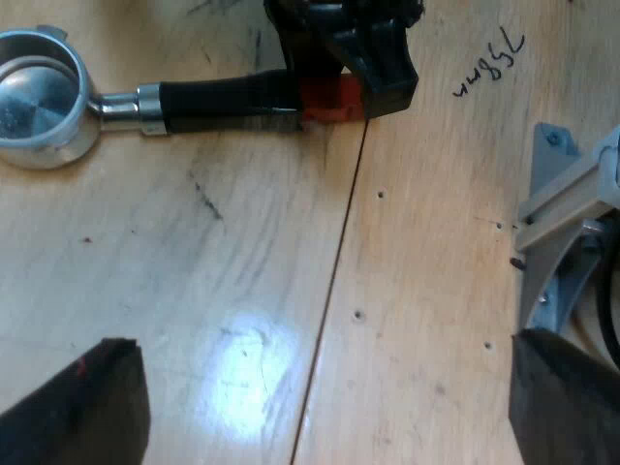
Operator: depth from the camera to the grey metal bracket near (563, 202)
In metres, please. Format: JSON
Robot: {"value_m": 0.291}
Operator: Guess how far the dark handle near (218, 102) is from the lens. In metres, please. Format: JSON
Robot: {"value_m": 0.306}
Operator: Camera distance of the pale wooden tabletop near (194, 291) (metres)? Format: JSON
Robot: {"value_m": 0.291}
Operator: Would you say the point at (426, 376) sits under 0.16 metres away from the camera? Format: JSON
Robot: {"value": false}
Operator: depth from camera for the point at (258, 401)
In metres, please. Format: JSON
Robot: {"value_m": 0.279}
